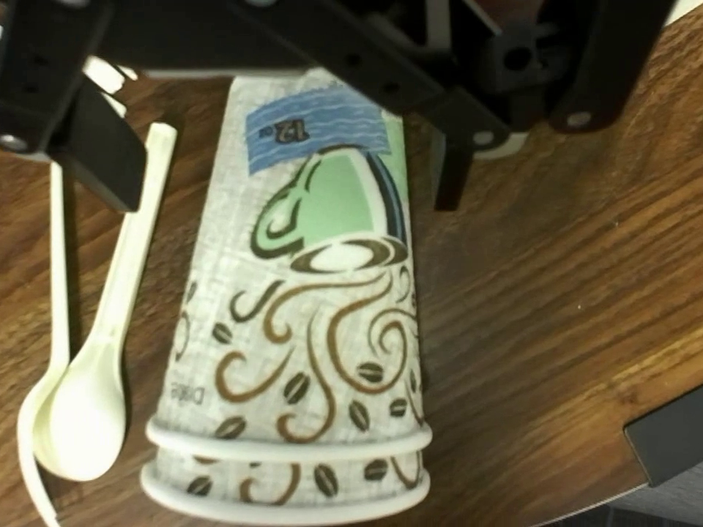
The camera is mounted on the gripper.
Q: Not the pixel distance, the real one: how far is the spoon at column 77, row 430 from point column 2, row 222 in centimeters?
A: 8.9
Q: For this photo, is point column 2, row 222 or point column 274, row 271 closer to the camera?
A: point column 274, row 271
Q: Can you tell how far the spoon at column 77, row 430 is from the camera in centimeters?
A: 21.6
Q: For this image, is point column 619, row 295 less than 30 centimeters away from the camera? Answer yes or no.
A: Yes
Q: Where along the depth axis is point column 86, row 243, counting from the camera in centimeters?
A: 22.4
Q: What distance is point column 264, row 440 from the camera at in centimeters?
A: 14.1
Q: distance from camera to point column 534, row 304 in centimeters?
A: 21.7
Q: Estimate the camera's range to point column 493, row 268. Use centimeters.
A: 21.8
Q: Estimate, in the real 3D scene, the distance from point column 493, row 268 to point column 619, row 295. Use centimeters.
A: 5.4
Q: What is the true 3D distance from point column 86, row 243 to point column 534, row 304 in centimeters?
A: 18.4
